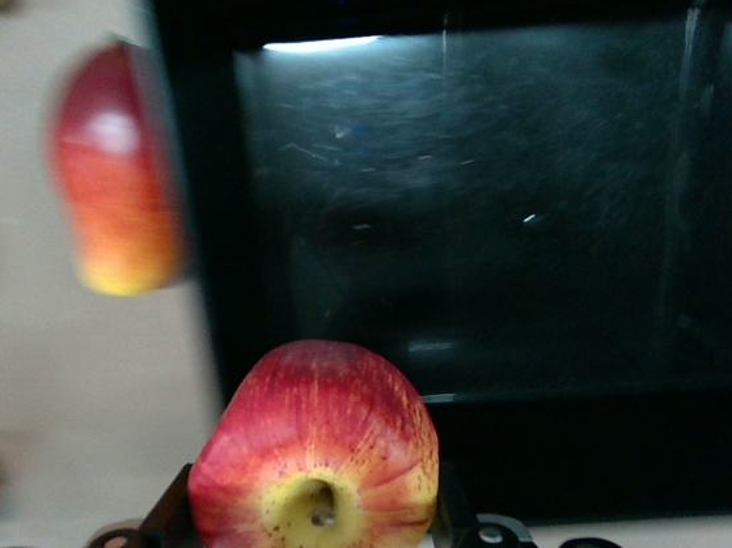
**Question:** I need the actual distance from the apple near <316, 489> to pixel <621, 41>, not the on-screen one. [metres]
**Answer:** Approx. 0.252 metres.

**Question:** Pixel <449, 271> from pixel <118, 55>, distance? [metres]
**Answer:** Approx. 0.196 metres.

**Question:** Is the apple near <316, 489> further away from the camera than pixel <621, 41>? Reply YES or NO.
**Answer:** NO.

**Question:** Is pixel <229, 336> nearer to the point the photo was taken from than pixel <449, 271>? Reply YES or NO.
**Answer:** YES.

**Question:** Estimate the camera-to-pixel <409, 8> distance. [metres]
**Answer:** Approx. 0.246 metres.

